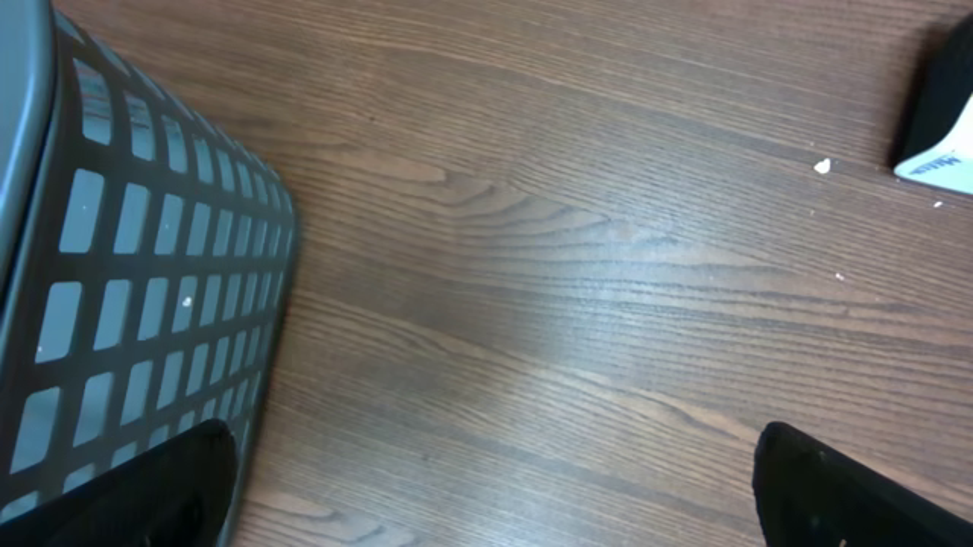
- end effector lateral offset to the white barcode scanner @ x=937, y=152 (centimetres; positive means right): +30
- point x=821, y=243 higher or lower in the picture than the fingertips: higher
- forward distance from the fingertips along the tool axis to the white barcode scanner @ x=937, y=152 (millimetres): 259
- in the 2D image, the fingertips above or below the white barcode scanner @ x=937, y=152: below
